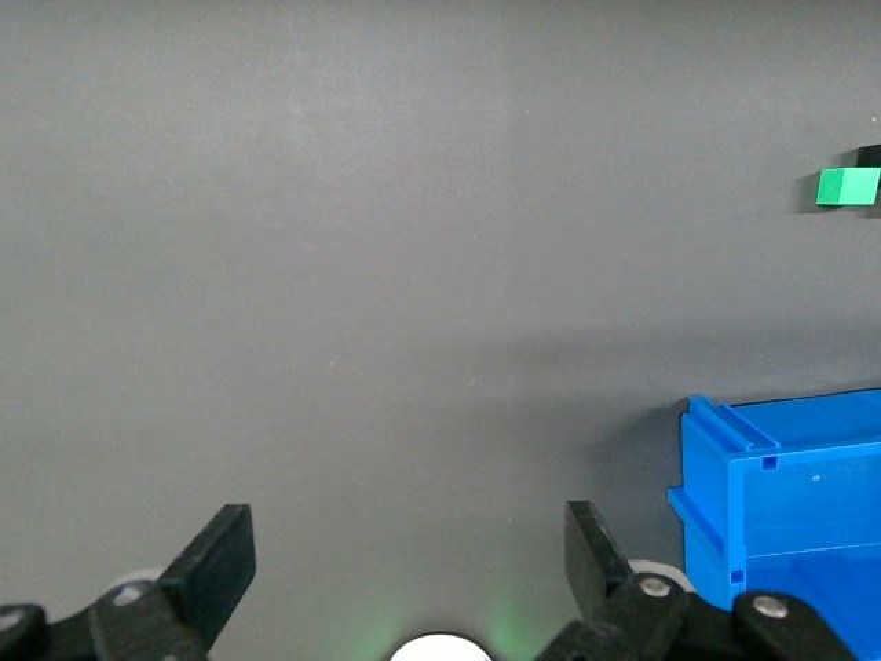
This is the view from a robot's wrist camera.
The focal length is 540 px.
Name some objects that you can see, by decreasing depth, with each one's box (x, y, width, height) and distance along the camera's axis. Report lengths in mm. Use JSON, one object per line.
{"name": "blue plastic bin", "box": [669, 390, 212, 270], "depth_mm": 630}
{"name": "green block", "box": [816, 168, 65, 37], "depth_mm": 519}

